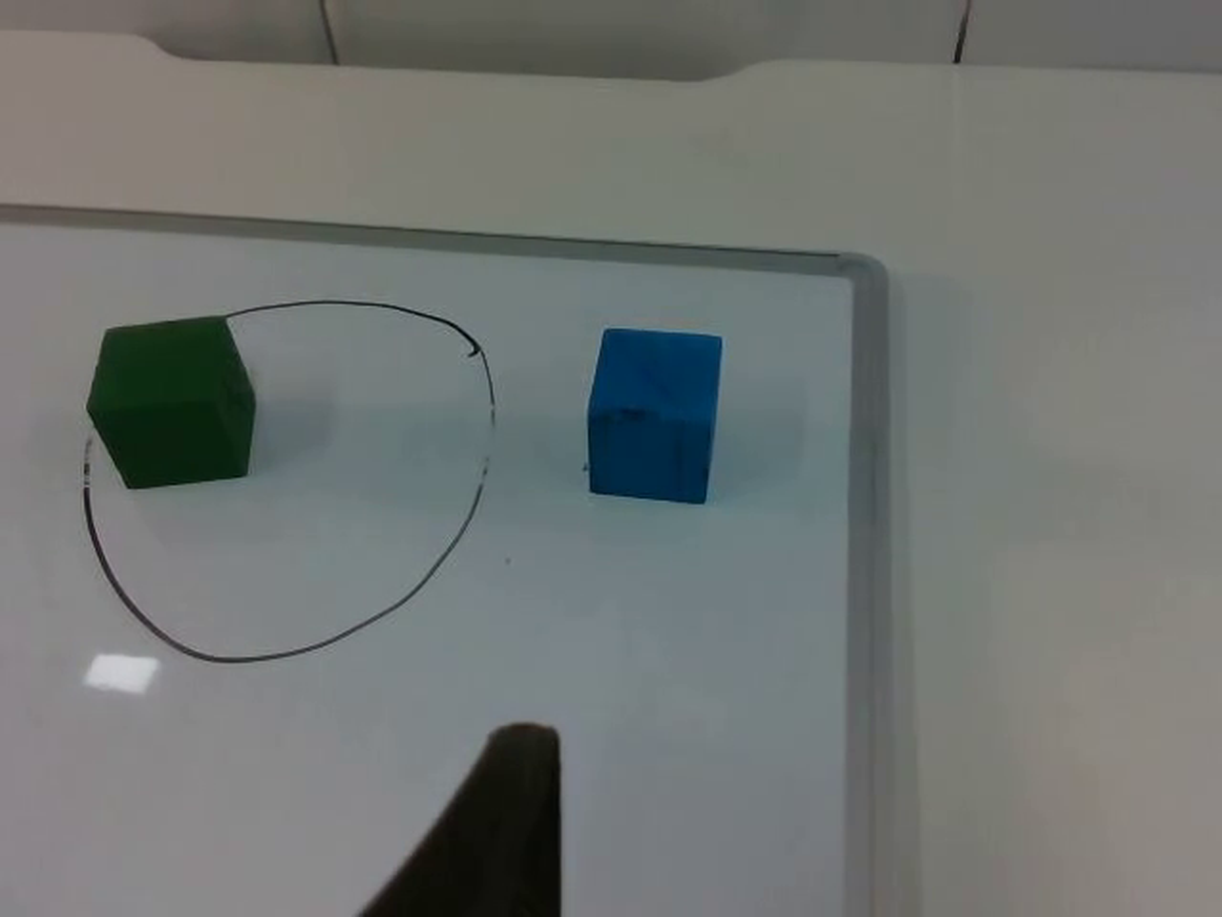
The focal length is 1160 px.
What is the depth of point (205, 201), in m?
0.638
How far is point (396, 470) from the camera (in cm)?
49.6
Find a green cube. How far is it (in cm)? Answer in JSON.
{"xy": [172, 402], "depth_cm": 45.7}
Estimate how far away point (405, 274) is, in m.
0.583
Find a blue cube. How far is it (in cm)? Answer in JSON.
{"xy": [653, 413], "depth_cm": 44.2}
